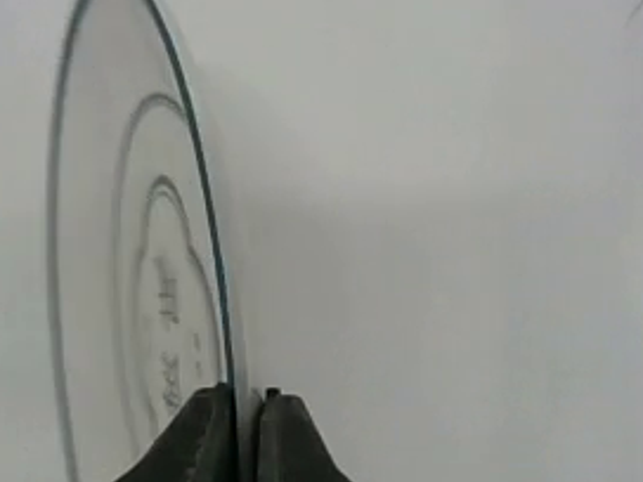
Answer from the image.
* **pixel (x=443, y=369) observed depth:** 28.7cm
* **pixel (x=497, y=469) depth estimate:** 28.2cm
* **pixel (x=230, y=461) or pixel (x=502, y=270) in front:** pixel (x=230, y=461)
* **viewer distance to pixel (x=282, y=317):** 30.5cm
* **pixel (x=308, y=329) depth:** 30.2cm
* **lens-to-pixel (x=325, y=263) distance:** 30.1cm
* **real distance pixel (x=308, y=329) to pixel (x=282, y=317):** 1.0cm
